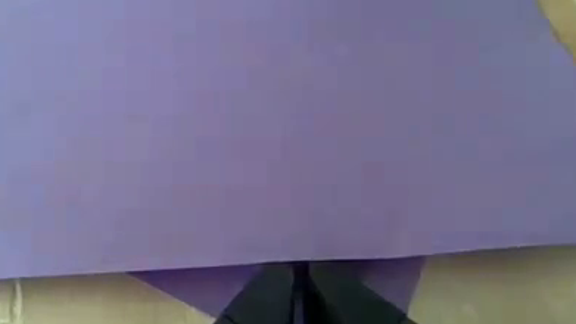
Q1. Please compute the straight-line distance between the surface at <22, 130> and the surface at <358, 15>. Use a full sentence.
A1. In the real scene, the surface at <22, 130> and the surface at <358, 15> are separated by 109 mm, point to point.

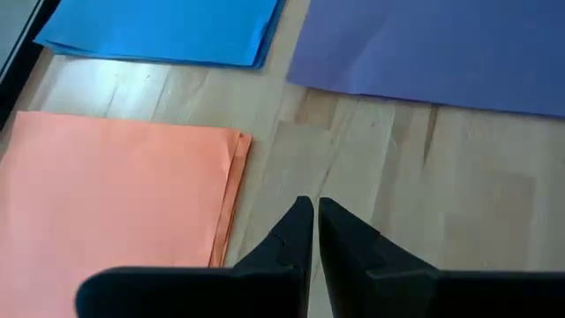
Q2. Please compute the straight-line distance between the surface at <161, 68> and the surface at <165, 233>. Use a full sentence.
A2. In the real scene, the surface at <161, 68> and the surface at <165, 233> are separated by 172 mm, point to point.

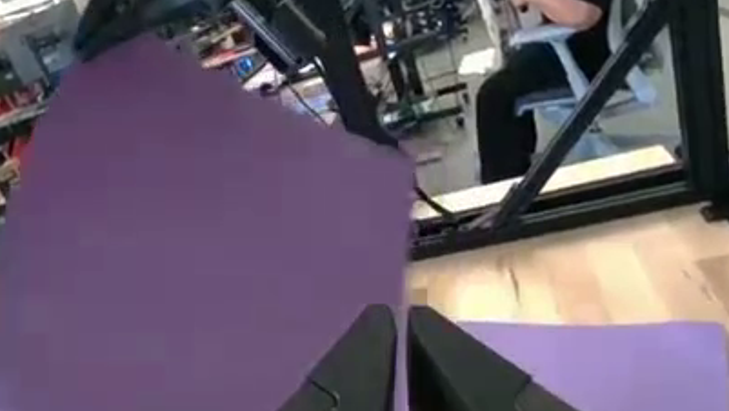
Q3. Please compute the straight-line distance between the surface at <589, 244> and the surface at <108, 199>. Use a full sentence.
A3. In the real scene, the surface at <589, 244> and the surface at <108, 199> are separated by 539 mm, point to point.

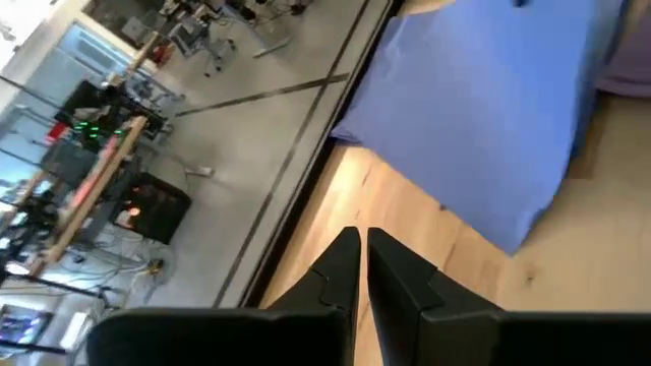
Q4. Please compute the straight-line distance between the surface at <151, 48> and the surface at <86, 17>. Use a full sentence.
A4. In the real scene, the surface at <151, 48> and the surface at <86, 17> are separated by 734 mm, point to point.

